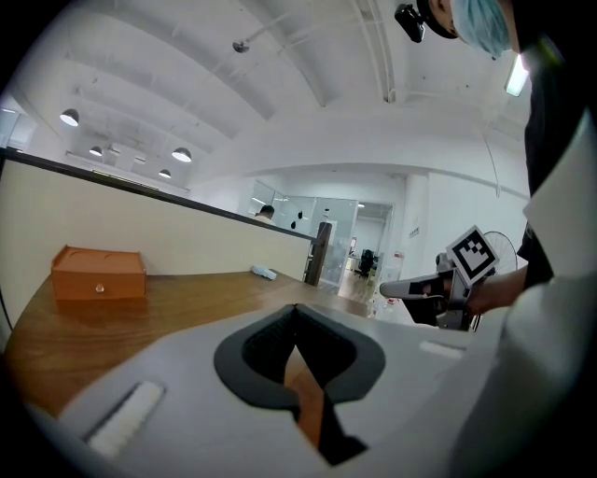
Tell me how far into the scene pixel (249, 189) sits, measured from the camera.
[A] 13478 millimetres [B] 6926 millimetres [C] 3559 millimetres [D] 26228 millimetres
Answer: C
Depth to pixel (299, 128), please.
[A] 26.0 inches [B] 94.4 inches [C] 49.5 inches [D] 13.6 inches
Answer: B
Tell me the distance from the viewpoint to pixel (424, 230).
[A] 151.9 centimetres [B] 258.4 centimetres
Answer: A
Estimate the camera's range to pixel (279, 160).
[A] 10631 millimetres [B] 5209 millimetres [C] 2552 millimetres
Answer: C
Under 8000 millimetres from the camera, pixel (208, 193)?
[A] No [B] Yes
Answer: B
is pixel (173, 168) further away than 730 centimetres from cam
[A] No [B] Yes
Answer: A
